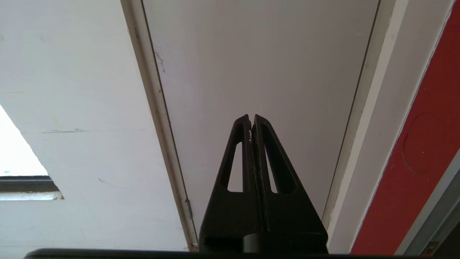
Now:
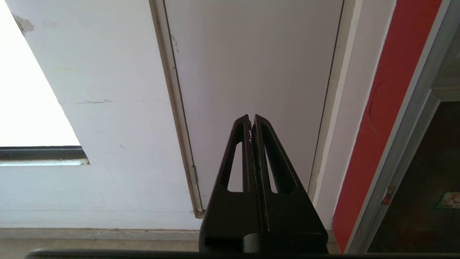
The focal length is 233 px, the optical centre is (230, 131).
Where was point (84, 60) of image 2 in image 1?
[45, 82]
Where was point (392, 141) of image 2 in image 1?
[442, 191]
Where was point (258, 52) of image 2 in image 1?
[265, 72]
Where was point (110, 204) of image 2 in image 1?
[91, 240]
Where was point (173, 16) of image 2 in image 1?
[157, 28]
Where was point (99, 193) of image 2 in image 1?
[77, 229]
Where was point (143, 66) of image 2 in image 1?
[120, 89]
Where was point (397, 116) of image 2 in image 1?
[452, 162]
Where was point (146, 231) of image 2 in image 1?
out of view
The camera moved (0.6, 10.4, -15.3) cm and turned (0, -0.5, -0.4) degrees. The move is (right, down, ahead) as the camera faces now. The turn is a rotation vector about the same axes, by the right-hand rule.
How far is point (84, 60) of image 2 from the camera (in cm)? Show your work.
Same point in image 1: (45, 82)
Lens distortion: small
Corrected for the turn = (45, 82) rotated by (0, 0.5, 0.4) degrees = (49, 81)
Shift in x = 49 - 84 = -35 px
Pixels from centre = 49 - 230 = -181 px
Depth = (focal length * move right - pixels from centre * move ahead) / shift = (233 * 0.6 - (-181) * (-15.3)) / (-35) = (139.8 - 2769.3) / (-35) = -2629.5 / (-35) = 75.1 cm
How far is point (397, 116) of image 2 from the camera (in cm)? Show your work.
Same point in image 1: (452, 162)
Lens distortion: small
Corrected for the turn = (452, 162) rotated by (0, 0.5, 0.4) degrees = (456, 164)
Shift in x = 456 - 397 = 59 px
Pixels from centre = 456 - 230 = 226 px
Depth = (focal length * move right - pixels from centre * move ahead) / shift = (233 * 0.6 - 226 * (-15.3)) / 59 = (139.8 - (-3457.8)) / 59 = 3597.6 / 59 = 61.0 cm
